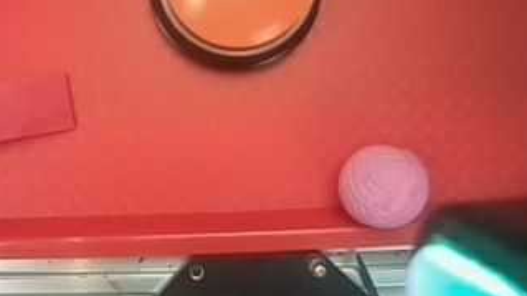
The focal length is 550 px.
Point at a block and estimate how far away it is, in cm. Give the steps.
Pixel: (5, 109)
Edges: (0, 81), (10, 140)
Size in the image = √((10 − 0)² + (140 − 81)²) = 60 px
True size ≈ 3.2 cm
Depth = focal length × true size ÷ size in the image = 550 × 3.2 ÷ 60 = 29.3 cm
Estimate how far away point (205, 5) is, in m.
0.267
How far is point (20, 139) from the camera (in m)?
0.294
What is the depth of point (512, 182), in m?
0.294
